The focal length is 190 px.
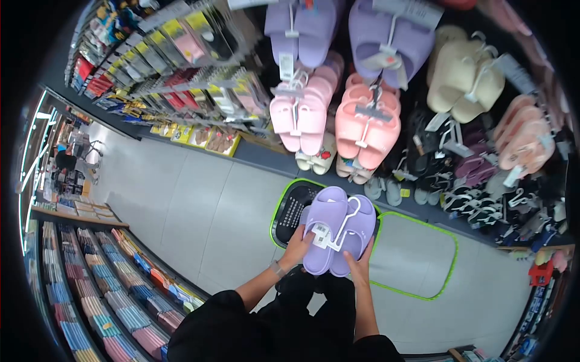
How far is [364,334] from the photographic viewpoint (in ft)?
1.199

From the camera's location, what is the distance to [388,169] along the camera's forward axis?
91.3 cm

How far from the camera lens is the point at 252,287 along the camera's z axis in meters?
0.419

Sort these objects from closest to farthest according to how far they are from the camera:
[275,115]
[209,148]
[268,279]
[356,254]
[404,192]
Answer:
[268,279], [356,254], [275,115], [404,192], [209,148]

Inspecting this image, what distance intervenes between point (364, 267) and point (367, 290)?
0.226ft

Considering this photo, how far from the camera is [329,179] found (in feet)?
3.676

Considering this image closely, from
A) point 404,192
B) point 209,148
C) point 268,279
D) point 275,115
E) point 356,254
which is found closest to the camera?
point 268,279

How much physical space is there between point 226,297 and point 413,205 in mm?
1252

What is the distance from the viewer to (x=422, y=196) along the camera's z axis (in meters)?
1.099

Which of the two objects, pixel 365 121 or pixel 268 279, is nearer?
pixel 268 279

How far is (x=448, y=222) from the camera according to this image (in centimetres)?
105.6

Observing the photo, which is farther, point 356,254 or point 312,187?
point 312,187

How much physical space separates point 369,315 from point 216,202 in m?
1.443

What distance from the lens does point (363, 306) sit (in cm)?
41.0

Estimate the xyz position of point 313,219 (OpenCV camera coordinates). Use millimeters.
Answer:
(38, 71, 499)

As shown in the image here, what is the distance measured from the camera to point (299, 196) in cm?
111.0

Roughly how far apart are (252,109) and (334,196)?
0.520 metres

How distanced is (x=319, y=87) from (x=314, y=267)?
0.592 m

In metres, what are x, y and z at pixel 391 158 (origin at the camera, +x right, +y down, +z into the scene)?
(0.471, -0.176, 0.851)

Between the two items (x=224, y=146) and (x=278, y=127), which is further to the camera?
(x=224, y=146)

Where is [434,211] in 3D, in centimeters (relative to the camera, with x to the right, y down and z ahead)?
(99.3, 13.8, 108.7)

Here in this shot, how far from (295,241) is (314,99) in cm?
44.1

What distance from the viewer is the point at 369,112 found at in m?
0.418
